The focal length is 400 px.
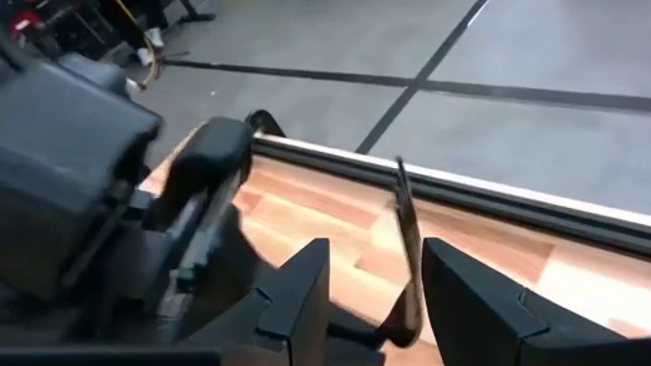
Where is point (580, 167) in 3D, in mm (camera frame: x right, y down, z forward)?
(859, -52, 1318)

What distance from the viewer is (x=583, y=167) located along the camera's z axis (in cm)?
131.5

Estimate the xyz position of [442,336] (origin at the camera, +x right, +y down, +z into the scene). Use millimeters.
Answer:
(27, 35, 90)

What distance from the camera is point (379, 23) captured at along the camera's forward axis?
2628 millimetres

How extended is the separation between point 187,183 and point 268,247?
0.312m

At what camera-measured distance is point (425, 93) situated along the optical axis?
195.0 centimetres

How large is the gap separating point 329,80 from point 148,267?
2.355 metres

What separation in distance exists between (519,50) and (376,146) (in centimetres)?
81.6

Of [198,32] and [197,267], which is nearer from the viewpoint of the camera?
[197,267]

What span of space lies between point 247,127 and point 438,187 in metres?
0.260

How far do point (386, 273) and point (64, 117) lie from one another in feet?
1.061

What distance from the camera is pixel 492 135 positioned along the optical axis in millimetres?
1585

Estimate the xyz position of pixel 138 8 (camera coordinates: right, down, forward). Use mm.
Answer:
(-1743, -1635, 3896)

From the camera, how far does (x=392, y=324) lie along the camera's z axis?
0.142 metres

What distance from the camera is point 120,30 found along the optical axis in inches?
151.82

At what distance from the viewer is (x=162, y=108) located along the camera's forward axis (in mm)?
3236

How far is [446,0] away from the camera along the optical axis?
2.451m

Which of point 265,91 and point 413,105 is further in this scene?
point 265,91

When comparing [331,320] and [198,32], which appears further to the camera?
[198,32]

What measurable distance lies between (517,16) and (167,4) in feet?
11.962

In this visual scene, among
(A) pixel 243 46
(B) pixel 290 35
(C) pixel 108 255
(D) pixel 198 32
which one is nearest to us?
(C) pixel 108 255

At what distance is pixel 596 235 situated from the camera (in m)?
0.305

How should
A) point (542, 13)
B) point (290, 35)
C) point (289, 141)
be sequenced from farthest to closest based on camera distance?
point (290, 35)
point (542, 13)
point (289, 141)
